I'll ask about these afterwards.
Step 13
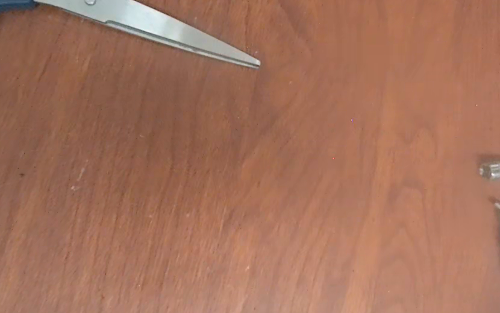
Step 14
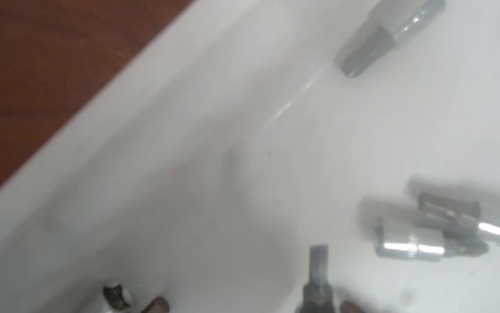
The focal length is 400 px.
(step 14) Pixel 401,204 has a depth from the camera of 119 mm.
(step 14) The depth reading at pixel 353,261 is 123 mm.
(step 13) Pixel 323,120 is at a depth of 212 mm.
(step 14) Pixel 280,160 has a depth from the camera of 122 mm.
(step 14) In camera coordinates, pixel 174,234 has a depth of 128 mm.
